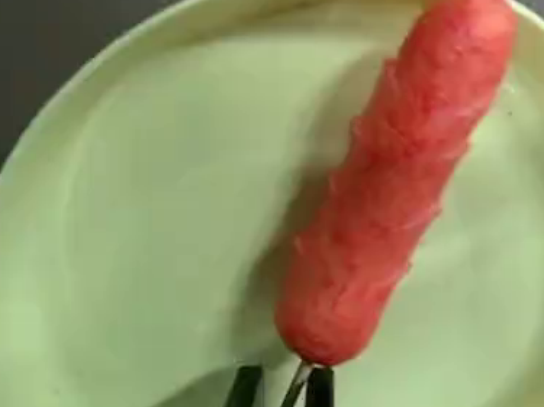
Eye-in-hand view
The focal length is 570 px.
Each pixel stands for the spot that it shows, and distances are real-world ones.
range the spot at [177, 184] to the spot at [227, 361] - 2 inches.
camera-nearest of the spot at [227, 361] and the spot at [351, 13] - The spot at [351, 13].
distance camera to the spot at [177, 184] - 6 inches.
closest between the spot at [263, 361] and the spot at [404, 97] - The spot at [404, 97].
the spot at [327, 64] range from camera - 5 inches.
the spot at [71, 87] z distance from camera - 5 inches.
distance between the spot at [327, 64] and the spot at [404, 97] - 1 inch.
